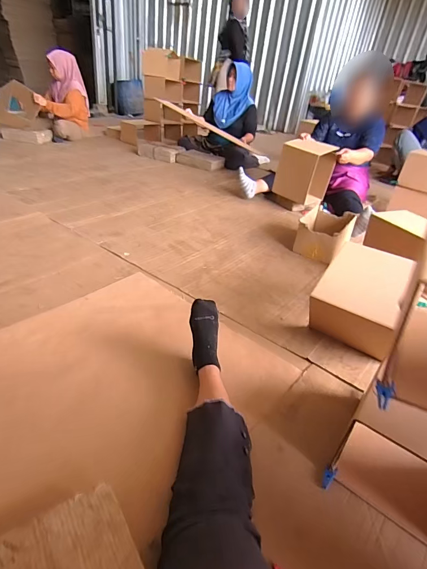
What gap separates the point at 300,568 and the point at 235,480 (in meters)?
0.17

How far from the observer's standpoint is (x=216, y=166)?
7.899 ft

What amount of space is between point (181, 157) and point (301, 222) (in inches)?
53.82

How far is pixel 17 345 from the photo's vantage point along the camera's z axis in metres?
0.89

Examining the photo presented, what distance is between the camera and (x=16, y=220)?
4.989 feet

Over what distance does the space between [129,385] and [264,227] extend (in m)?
1.14

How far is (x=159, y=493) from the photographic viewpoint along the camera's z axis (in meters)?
0.62

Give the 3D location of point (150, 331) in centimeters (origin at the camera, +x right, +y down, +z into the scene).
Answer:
(-18.7, 14.0, 98.8)

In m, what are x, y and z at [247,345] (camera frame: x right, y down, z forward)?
(0.102, 0.181, 0.993)

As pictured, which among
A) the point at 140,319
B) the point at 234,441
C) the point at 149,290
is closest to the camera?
the point at 234,441

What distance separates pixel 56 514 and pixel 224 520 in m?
0.26

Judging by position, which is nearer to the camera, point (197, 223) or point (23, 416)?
point (23, 416)

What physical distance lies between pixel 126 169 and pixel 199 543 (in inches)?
84.88

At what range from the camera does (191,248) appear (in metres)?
1.47

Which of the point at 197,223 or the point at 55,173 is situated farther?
the point at 55,173

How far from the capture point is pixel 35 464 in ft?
2.18

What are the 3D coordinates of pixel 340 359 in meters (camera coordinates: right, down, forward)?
(0.376, 0.222, 0.980)

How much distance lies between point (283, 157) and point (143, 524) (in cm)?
174.8

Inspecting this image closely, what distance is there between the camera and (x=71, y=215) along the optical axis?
1600 mm

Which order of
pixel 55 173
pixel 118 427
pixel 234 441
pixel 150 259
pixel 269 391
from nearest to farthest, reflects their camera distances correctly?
pixel 234 441 → pixel 118 427 → pixel 269 391 → pixel 150 259 → pixel 55 173

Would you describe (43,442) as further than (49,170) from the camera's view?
No

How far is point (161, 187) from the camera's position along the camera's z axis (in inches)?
78.58

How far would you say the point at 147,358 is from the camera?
3.018 ft
